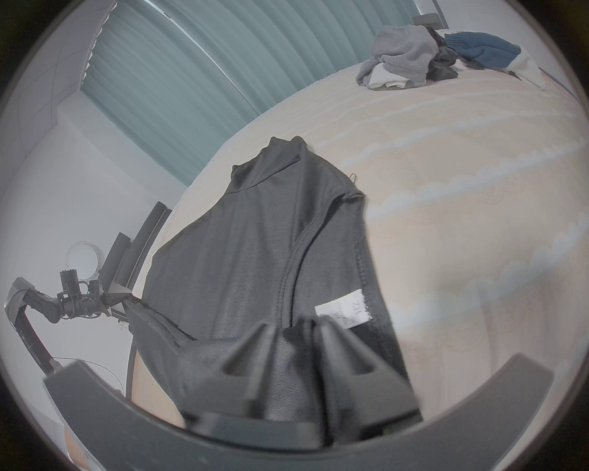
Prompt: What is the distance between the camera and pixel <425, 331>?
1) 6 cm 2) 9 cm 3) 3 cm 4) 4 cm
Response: 1

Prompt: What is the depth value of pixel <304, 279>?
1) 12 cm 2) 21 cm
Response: 1

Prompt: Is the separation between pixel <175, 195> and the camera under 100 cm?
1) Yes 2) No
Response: 2

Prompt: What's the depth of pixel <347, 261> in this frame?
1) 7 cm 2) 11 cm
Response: 2

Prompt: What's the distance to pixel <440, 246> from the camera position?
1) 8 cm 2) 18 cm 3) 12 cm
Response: 1

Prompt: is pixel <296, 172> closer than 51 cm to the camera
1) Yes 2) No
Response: 1

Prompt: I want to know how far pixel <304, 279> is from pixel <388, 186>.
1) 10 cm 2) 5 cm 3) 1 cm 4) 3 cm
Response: 1

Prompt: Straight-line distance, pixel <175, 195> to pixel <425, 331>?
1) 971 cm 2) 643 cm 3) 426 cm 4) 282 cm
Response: 4

